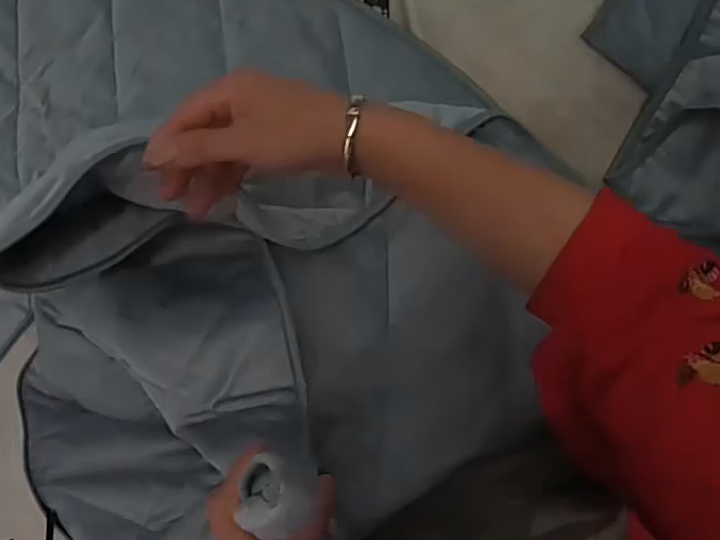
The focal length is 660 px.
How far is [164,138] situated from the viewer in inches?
14.03

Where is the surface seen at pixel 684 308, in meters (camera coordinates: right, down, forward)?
(0.165, 0.013, 0.301)

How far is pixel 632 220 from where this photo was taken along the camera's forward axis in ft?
1.088

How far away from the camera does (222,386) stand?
473mm

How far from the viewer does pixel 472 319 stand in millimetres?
526

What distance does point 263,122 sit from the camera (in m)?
0.345

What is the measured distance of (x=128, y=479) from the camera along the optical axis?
45.6 cm

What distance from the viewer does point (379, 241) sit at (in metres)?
0.538

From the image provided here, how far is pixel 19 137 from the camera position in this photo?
0.558 meters

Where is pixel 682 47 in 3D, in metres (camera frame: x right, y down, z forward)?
(0.284, -0.195, 0.491)

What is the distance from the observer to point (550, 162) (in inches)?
21.97

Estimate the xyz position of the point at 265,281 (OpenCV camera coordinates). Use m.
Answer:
(-0.072, 0.009, 0.499)
